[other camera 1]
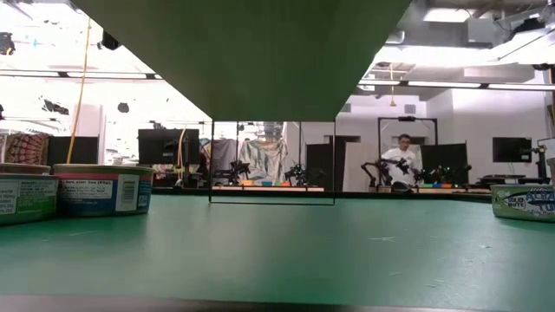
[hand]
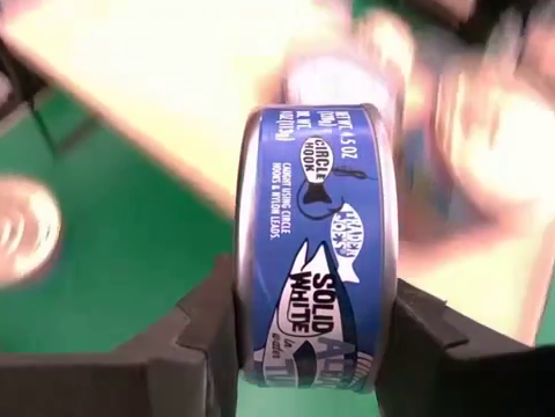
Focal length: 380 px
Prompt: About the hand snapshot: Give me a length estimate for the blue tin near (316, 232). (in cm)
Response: 6.9 centimetres.

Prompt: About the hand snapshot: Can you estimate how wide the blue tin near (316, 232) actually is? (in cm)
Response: 3.4 centimetres.

